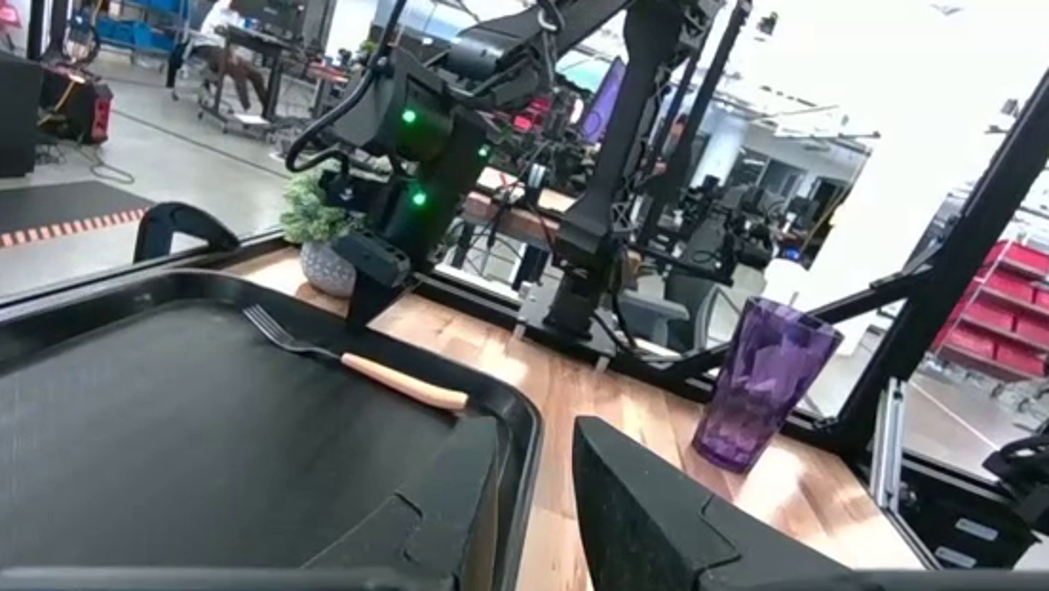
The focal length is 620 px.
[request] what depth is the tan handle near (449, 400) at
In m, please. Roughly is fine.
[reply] About 0.50 meters from the camera.
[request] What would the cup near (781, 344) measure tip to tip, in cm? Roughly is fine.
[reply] Approximately 17 centimeters.
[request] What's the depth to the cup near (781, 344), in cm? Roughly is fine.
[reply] 54 centimeters.
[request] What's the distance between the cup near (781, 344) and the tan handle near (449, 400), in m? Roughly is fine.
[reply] 0.30 meters or so.
